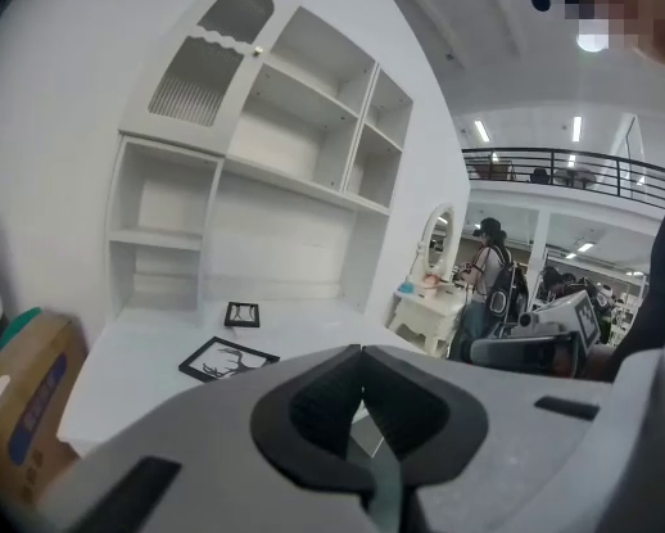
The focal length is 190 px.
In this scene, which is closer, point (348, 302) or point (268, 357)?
point (268, 357)

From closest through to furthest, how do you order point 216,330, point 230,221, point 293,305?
point 216,330 < point 230,221 < point 293,305

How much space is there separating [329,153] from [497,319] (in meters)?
1.484

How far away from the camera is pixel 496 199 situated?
2929 millimetres

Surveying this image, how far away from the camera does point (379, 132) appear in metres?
0.694

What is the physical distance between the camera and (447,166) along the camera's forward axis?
1488 mm

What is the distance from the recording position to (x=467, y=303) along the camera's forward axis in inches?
51.41

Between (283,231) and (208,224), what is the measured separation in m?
0.403

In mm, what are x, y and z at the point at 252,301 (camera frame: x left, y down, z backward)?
(365, 158, -864)

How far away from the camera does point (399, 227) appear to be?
1.310 metres

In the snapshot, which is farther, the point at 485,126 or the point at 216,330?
the point at 485,126

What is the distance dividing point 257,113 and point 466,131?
4.944 meters

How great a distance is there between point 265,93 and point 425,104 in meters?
1.289

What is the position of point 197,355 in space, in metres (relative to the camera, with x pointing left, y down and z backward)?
(0.347, 0.224, -0.433)

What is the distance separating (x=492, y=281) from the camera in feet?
3.465

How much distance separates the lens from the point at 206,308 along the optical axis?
2.215ft

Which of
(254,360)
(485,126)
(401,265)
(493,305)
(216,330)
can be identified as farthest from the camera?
(485,126)

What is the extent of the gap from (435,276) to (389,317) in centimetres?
57.3

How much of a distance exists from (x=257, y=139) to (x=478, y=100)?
4.775 m

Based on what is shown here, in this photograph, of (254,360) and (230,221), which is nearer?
(254,360)

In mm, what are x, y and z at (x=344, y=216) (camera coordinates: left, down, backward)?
(-63, -273, -1031)

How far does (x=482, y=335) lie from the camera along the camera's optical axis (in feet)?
3.754

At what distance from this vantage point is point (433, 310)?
1.234 metres
